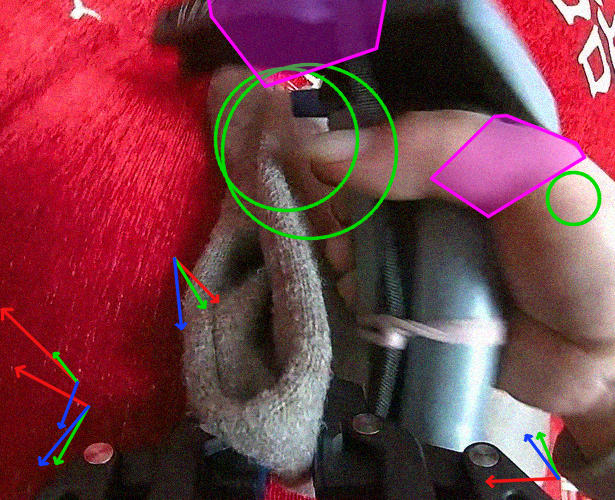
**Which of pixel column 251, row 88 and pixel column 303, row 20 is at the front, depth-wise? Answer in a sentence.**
Of the two, pixel column 251, row 88 and pixel column 303, row 20, the one nearest the camera is pixel column 303, row 20.

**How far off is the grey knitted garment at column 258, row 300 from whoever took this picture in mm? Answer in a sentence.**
The depth at the grey knitted garment at column 258, row 300 is 95 millimeters.

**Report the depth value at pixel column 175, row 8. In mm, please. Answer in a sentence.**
The distance from the camera to pixel column 175, row 8 comes out to 116 millimeters.

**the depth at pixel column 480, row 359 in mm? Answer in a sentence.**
The distance between the lens and pixel column 480, row 359 is 82 millimeters.

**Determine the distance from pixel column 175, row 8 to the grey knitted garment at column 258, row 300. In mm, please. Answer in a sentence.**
The direct distance between pixel column 175, row 8 and the grey knitted garment at column 258, row 300 works out to 114 millimeters.

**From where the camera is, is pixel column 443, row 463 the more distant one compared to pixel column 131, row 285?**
No

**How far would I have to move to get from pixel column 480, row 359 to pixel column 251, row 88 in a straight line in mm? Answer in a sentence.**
The real-world distance between pixel column 480, row 359 and pixel column 251, row 88 is approximately 165 millimeters.

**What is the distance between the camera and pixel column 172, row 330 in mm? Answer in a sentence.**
From the viewpoint of this photo, pixel column 172, row 330 is 107 millimeters away.

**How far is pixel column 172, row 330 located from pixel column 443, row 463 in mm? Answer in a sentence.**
The distance from pixel column 172, row 330 to pixel column 443, row 463 is 84 millimeters.

